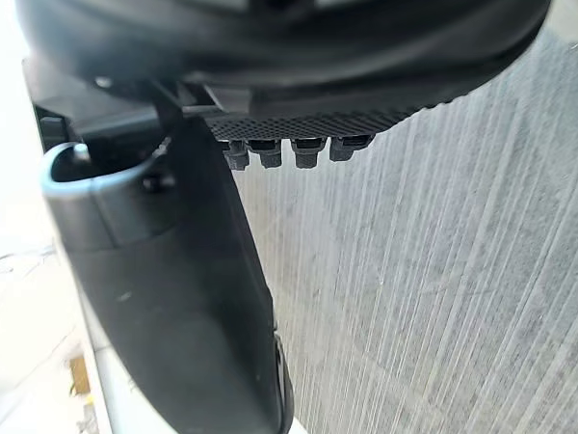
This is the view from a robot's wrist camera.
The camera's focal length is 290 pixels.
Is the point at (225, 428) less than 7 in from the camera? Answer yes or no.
Yes
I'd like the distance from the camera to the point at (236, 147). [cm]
11.9
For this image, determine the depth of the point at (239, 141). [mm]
106
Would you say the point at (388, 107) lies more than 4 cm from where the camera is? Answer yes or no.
Yes
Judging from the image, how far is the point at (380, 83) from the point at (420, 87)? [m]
0.009
